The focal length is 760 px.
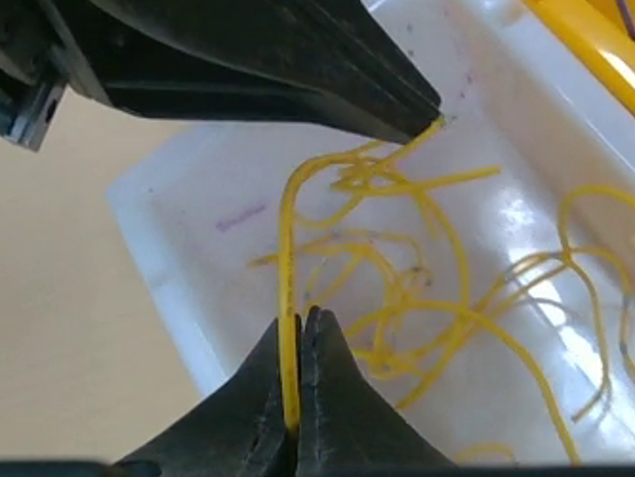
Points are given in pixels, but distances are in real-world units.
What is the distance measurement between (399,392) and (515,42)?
0.117 meters

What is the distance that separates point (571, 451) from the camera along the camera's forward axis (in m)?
0.218

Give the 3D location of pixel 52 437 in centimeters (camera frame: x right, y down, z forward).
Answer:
(-10.1, 7.6, 28.9)

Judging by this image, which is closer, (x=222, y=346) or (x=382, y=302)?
(x=222, y=346)

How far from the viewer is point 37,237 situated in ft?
1.069

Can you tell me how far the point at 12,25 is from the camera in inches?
4.76

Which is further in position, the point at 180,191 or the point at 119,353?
the point at 119,353

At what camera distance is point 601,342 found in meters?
0.226

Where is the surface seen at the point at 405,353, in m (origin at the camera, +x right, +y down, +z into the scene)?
(0.029, 0.038, 0.247)

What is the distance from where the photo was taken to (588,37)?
0.574 ft

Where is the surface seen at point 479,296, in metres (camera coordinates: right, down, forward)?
(0.053, 0.019, 0.244)

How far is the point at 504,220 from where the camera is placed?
0.250 m

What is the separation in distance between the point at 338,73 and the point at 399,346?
0.114m

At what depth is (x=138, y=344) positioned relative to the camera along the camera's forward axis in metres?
0.289

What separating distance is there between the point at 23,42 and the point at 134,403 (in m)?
0.181

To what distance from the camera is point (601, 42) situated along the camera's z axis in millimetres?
173

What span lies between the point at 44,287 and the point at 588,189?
0.222 metres

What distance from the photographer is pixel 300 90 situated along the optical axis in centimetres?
17.4

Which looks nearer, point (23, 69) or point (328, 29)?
point (23, 69)

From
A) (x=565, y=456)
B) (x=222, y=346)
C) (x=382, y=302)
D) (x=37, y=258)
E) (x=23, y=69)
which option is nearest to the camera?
(x=23, y=69)

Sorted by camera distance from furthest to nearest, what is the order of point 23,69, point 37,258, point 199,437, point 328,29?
point 37,258 > point 328,29 > point 23,69 > point 199,437

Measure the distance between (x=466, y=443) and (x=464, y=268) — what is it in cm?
5.6

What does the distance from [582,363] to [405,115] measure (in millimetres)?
99
